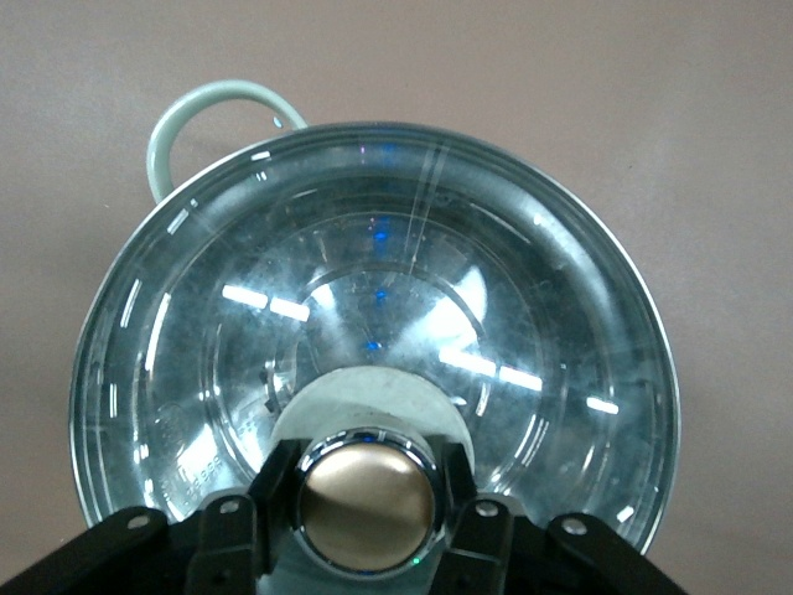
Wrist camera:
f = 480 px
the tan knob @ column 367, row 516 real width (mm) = 36
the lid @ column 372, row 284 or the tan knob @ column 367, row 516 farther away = lid
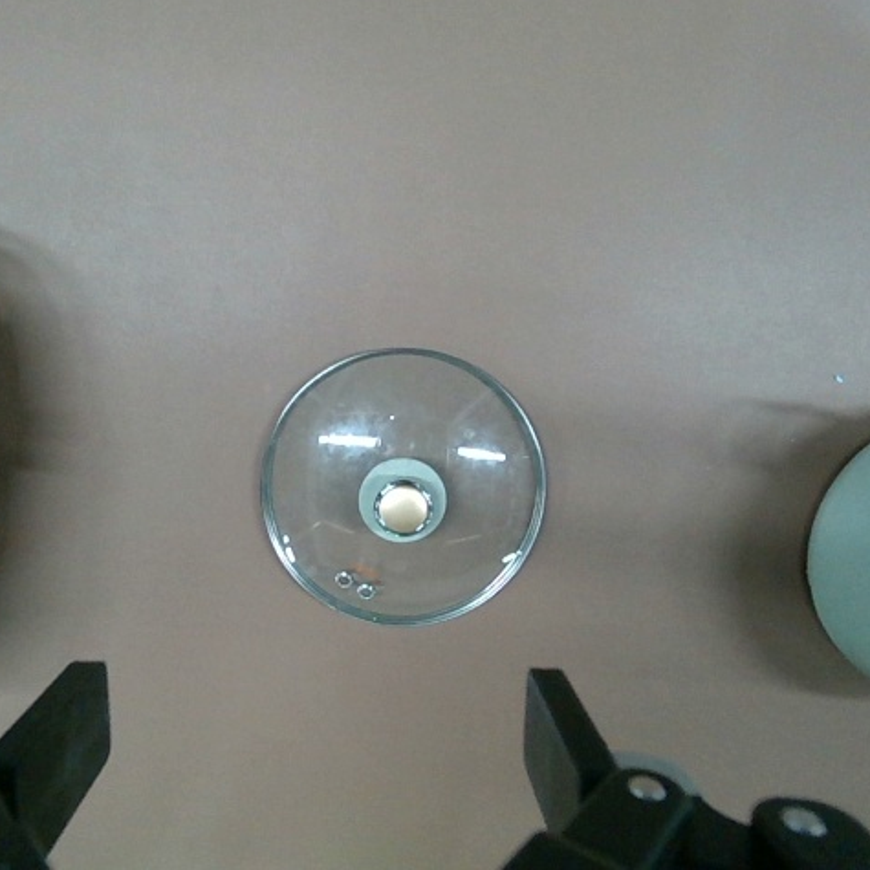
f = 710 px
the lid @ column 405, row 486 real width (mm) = 241
